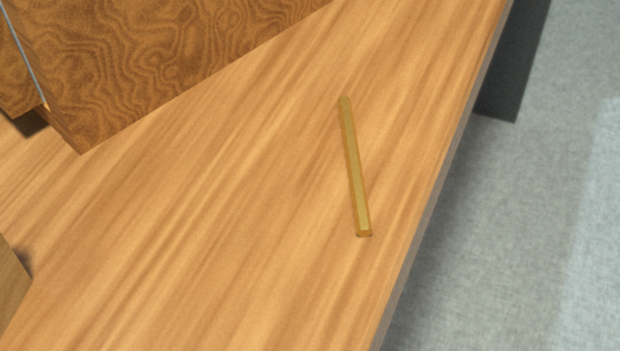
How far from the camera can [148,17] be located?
0.226 m

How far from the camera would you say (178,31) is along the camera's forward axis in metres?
0.239

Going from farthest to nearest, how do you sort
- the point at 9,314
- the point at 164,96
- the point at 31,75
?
the point at 164,96 → the point at 31,75 → the point at 9,314

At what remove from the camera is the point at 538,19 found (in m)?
1.047

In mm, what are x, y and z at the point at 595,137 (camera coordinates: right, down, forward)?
(520, -70, 1192)

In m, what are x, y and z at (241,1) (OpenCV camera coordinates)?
(-0.027, -0.068, 0.255)

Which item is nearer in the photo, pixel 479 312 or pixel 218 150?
pixel 218 150

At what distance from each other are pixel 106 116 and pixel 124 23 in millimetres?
36

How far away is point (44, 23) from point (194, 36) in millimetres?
61

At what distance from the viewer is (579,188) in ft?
3.658

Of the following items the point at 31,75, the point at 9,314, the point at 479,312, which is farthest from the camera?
the point at 479,312

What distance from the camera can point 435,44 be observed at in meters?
0.274

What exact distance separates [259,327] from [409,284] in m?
0.836

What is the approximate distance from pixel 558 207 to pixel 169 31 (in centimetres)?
97.7

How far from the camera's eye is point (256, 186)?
22.6cm

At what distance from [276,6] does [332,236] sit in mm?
110

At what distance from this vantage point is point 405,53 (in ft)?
0.889

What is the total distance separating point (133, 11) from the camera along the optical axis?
0.220 m

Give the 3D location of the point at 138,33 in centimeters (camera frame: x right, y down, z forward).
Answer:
(-5.9, -4.9, 22.7)

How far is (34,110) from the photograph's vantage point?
0.833 ft

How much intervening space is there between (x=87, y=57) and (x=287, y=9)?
9.3cm
